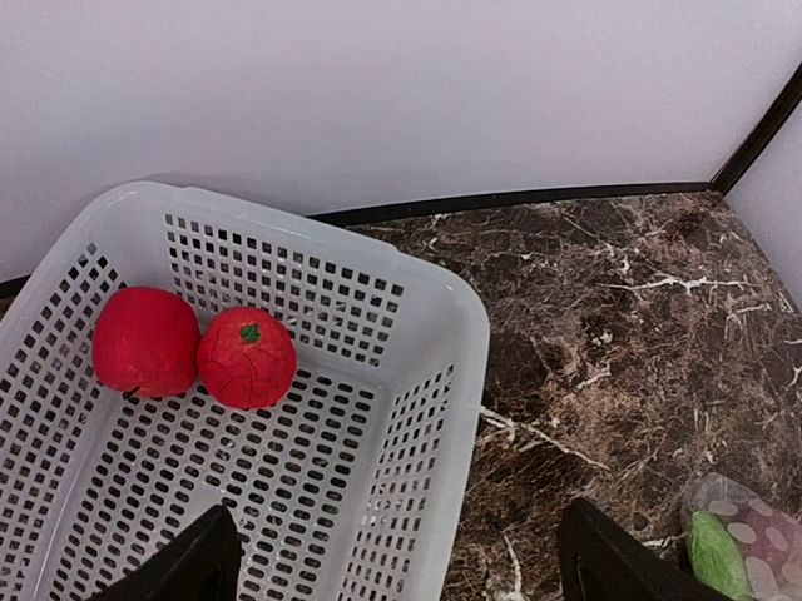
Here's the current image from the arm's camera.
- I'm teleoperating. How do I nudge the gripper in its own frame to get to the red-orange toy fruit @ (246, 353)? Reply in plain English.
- It's 3.4 inches to the left, 1.4 inches down and 5.5 inches forward in the gripper's frame.
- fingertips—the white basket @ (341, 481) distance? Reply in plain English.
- Close to 7.6 inches.
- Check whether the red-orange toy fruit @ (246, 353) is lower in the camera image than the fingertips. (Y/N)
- N.
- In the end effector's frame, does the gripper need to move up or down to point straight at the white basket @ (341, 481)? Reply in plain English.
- In the end effector's frame, the vertical direction toward the white basket @ (341, 481) is down.
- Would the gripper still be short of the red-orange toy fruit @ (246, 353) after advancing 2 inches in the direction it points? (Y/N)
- Y
